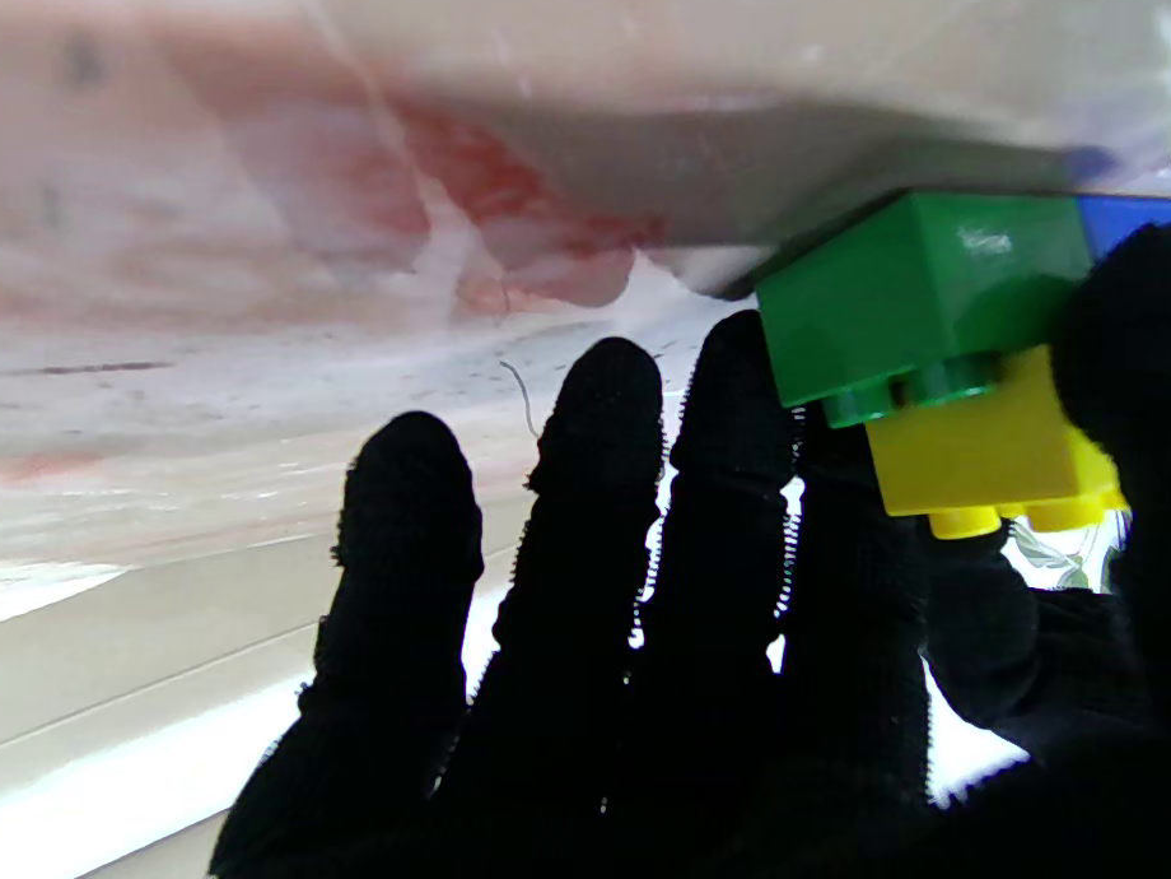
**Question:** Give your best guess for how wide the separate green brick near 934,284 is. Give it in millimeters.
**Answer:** Looks like 22 millimeters.

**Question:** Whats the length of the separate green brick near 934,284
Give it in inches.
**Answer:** Probably 1.6 inches.

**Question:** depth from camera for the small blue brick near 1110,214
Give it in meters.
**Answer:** Around 0.092 meters.

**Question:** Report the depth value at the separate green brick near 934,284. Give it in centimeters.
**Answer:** That's 7.4 centimeters.

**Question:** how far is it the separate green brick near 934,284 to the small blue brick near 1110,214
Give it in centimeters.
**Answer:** Straight line: 3.8 centimeters.

